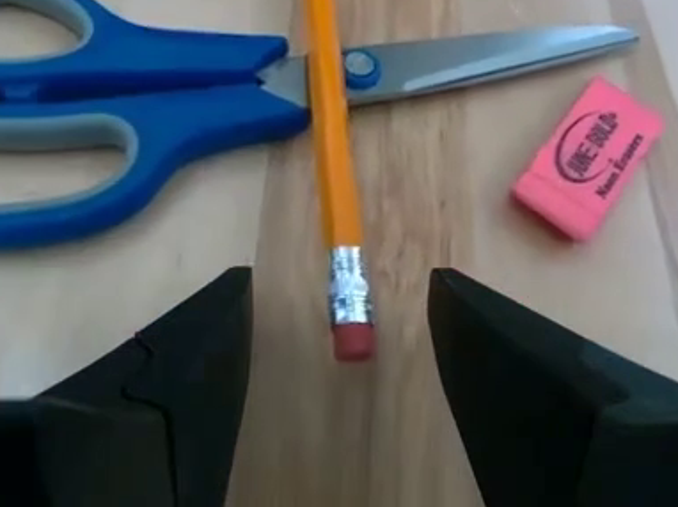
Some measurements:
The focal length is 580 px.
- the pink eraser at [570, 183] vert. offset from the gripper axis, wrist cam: 1.5 centimeters up
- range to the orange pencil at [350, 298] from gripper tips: 1.1 centimeters
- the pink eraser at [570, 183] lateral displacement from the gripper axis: 5.1 centimeters to the right
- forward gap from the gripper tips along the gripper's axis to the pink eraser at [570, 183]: 2.3 centimeters
